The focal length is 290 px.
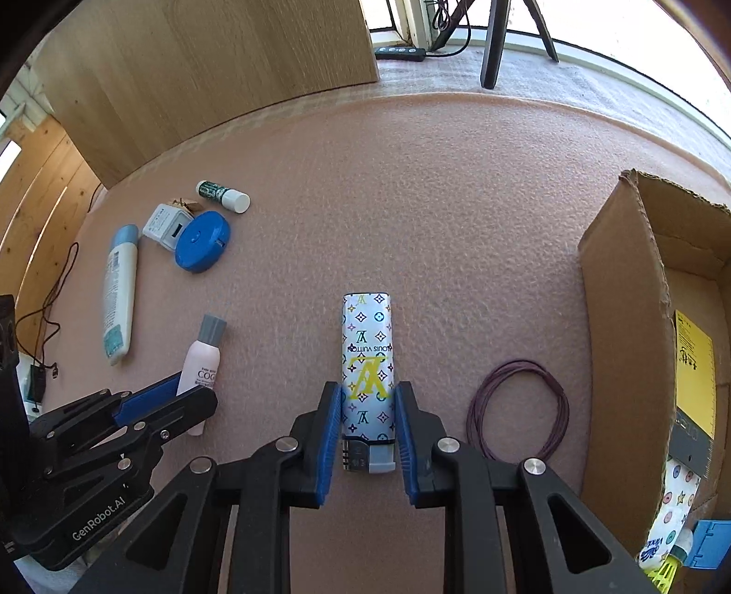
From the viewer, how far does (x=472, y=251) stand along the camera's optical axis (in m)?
0.144

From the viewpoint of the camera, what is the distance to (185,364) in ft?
0.449

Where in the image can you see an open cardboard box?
[615,319]

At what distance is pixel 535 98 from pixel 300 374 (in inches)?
12.33

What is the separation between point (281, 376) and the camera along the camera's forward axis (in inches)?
5.60

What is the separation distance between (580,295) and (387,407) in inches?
4.58

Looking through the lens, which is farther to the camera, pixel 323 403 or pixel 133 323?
pixel 133 323

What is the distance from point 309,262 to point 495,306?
0.346 feet

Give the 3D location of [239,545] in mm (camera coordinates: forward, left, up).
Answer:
(38, 26, -50)

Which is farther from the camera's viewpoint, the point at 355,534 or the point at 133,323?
the point at 133,323

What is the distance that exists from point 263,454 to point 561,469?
130 mm

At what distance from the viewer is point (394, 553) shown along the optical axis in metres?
0.094

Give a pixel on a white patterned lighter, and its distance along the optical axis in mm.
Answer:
(367, 329), 127 mm

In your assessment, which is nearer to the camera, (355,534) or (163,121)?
(355,534)

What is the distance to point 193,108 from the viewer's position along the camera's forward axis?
0.263 meters

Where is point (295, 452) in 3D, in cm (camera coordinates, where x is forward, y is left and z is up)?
(7.1, 2.0, -4.4)

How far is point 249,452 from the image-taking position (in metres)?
0.130

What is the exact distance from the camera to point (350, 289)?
0.152 m

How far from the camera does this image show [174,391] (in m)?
0.137
